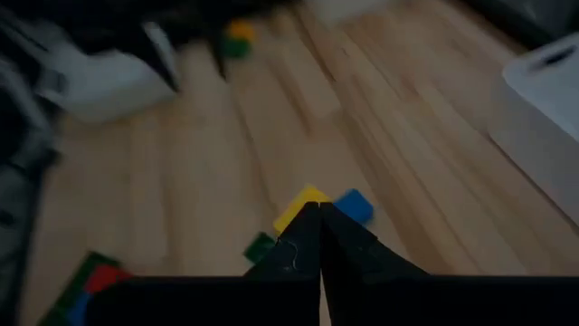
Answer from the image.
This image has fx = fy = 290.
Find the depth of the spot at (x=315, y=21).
0.525 m
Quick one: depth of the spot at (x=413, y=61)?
0.422 m
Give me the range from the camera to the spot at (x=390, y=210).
0.316 m
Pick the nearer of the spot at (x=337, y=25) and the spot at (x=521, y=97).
the spot at (x=521, y=97)
